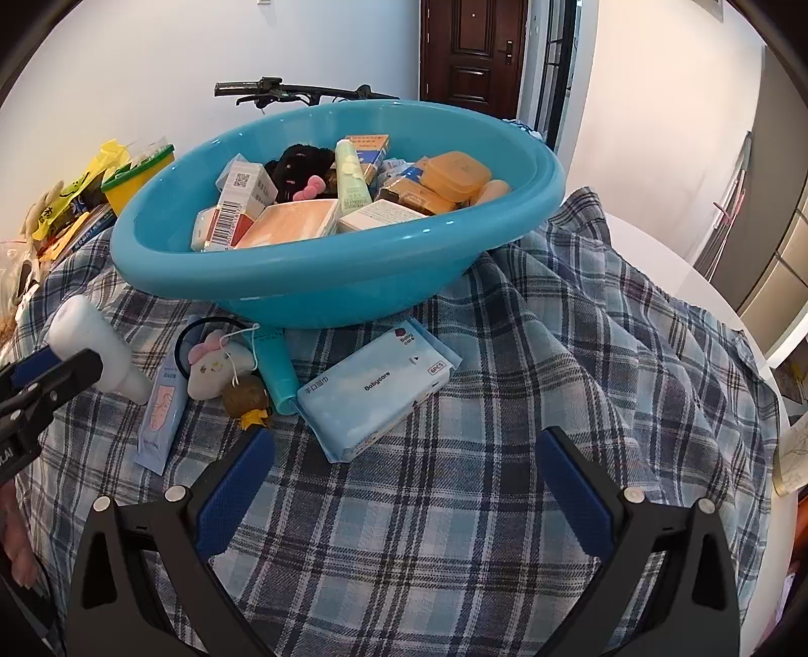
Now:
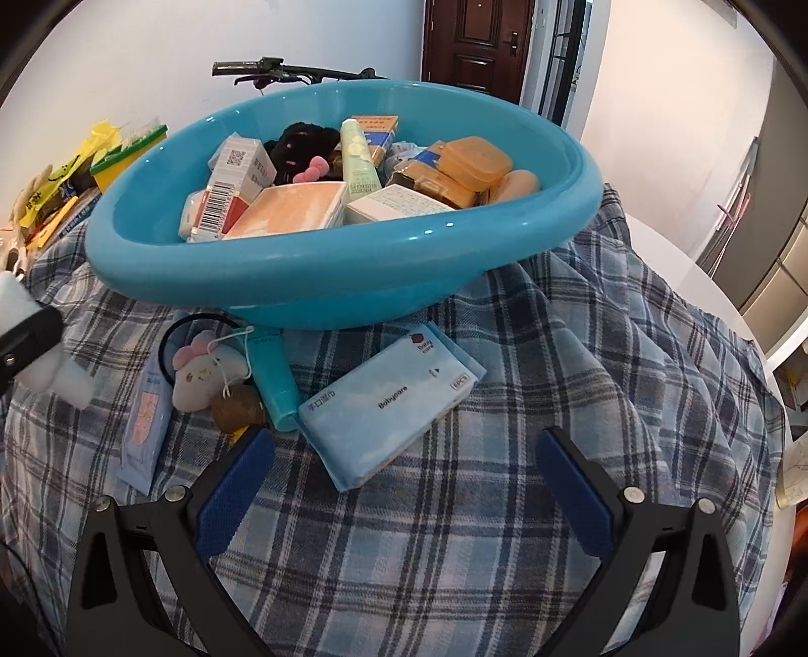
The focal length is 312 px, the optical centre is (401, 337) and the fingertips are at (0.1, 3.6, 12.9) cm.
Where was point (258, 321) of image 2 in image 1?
[264, 321]
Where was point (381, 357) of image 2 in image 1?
[368, 348]
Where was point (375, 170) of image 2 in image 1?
[367, 186]
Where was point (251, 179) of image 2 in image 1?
[255, 198]
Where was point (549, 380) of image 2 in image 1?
[522, 368]
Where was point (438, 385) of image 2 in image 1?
[417, 371]
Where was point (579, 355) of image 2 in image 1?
[547, 342]
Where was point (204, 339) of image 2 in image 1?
[216, 336]
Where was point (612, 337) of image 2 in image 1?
[583, 327]
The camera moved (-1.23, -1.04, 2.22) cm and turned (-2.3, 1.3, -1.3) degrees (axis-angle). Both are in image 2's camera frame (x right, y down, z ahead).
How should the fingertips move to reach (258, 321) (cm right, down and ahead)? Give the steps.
Same point in image 1: (264, 321)
Lens distortion: small
Corrected for the turn = (264, 321) rotated by (2.3, -1.3, 1.3) degrees = (256, 305)
Shift in y = 305 - 321 = -16 px
Pixels from centre = 305 - 337 = -32 px
Depth = (focal length * move down - pixels from centre * move ahead) / shift = (312 * (-1.04) - (-32) * 2.22) / (-16) = (-324.48 - (-71.04)) / (-16) = -253.44 / (-16) = 15.8 cm
Right of the camera ~ -7.8 cm
Down from the camera ~ -0.9 cm
Offset = (right, down, depth) - fingertips = (-7.8, -0.9, 15.8) - (0.1, 3.6, 12.9) = (-7.9, -4.5, 2.9) cm
If I closed now, would that point be between the fingertips? no
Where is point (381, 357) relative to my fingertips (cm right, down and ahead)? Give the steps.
Same point in image 1: (368, 348)
Lens distortion: small
Corrected for the turn = (368, 348) rotated by (2.3, -1.3, 1.3) degrees = (361, 335)
Shift in y = 335 - 357 = -22 px
Pixels from centre = 335 - 337 = -2 px
Depth = (focal length * move down - pixels from centre * move ahead) / shift = (312 * (-1.04) - (-2) * 2.22) / (-22) = (-324.48 - (-4.44)) / (-22) = -320.04 / (-22) = 14.5 cm
Right of the camera = (x - centre x) * depth / focal length = (381 - 401) * 14.5 / 312 = -0.9 cm
Down from the camera = (y - centre y) * depth / focal length = (357 - 337) * 14.5 / 312 = 0.9 cm
Offset = (right, down, depth) - fingertips = (-0.9, 0.9, 14.5) - (0.1, 3.6, 12.9) = (-1.0, -2.7, 1.6) cm
If I closed now, would that point be between the fingertips? no
